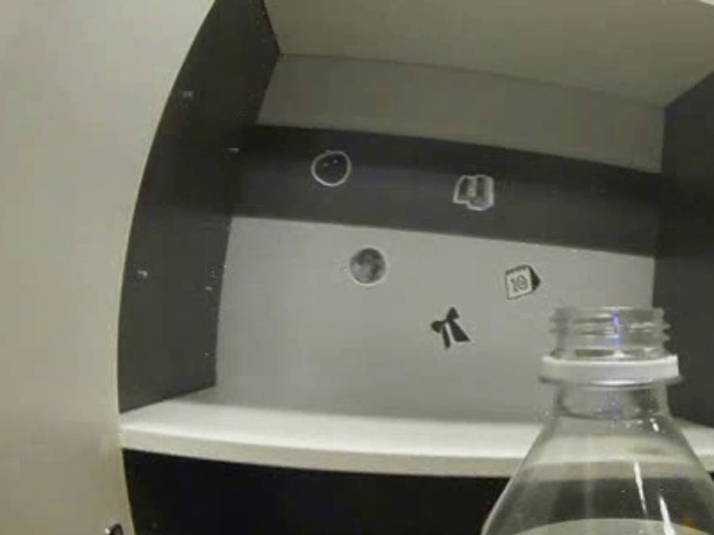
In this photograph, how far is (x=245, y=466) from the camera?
544 millimetres

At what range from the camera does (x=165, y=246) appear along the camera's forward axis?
435mm

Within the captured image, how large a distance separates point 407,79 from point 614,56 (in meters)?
0.229

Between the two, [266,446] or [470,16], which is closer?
[266,446]

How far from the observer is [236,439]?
0.330m

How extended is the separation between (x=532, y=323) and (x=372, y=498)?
268 millimetres

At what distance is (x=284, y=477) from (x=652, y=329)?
0.510 meters

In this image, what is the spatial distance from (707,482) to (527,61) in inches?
23.01

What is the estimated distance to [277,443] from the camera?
1.071 ft

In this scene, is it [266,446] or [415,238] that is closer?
[266,446]

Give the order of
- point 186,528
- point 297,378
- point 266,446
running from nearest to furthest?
point 266,446 → point 186,528 → point 297,378

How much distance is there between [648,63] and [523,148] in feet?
0.574

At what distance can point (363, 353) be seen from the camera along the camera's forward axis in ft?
1.921

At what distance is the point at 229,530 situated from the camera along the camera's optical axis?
54.2 centimetres

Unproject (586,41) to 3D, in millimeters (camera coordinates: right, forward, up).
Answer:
(205, 509, 268)

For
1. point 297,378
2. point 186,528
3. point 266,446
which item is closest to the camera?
point 266,446

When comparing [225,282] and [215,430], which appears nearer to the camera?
[215,430]

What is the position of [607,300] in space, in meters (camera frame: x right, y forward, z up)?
(0.274, 0.582, -0.039)

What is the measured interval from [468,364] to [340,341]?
0.137 meters

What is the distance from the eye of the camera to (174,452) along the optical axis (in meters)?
0.325

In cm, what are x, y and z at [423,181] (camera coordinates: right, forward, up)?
(6.7, 60.6, 10.4)

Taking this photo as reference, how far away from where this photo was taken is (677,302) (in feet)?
1.631

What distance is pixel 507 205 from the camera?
0.599 meters
